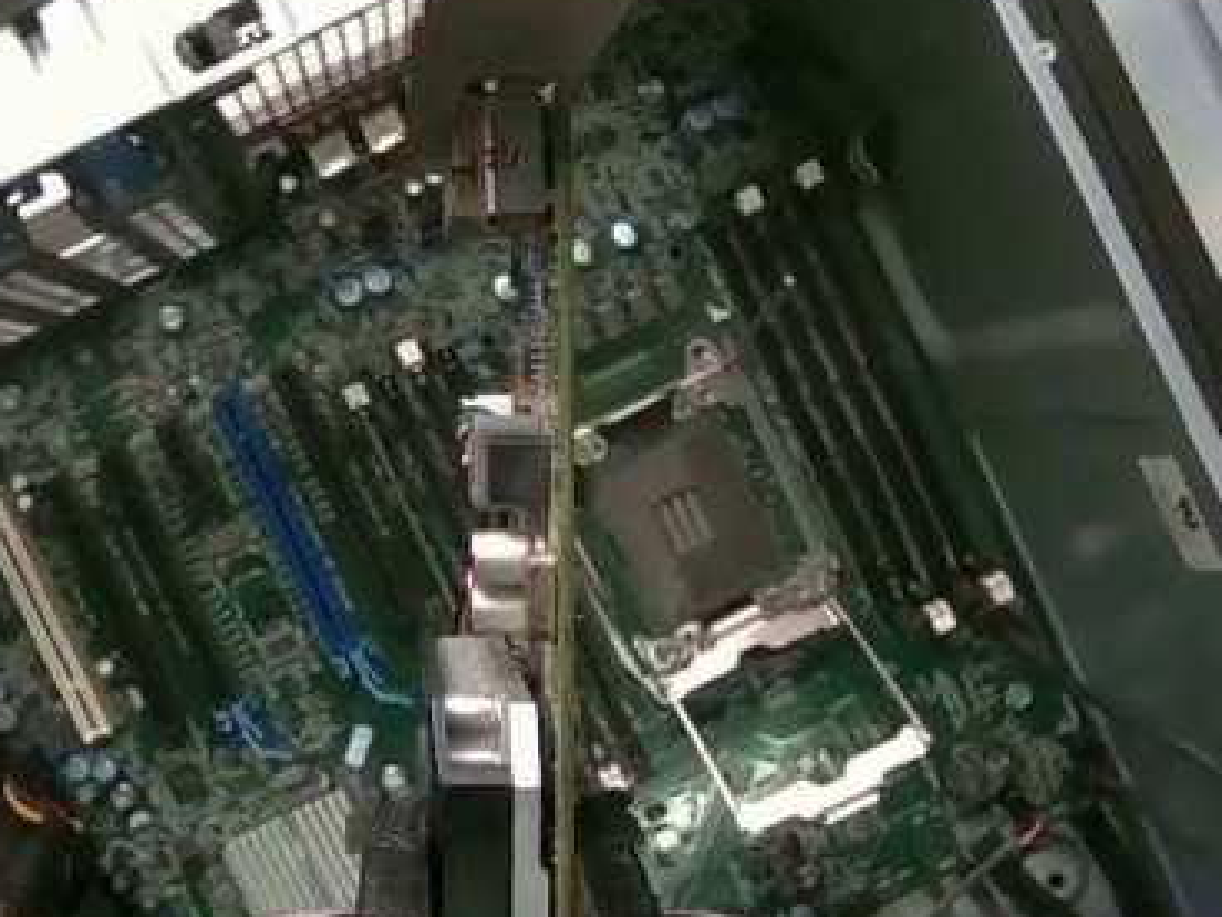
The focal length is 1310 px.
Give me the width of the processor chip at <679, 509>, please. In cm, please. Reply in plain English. The real width of the processor chip at <679, 509> is roughly 4.9 cm.
